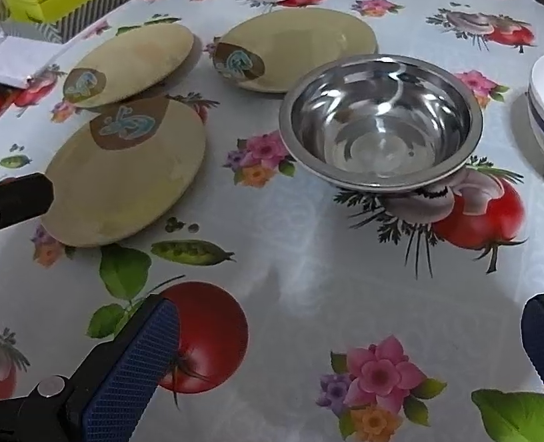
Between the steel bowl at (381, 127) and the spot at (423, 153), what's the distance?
0.039 m
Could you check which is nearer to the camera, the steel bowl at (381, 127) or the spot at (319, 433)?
the spot at (319, 433)
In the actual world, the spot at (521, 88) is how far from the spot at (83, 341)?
0.384 m
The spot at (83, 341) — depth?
0.231 m
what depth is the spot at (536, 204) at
0.224 m
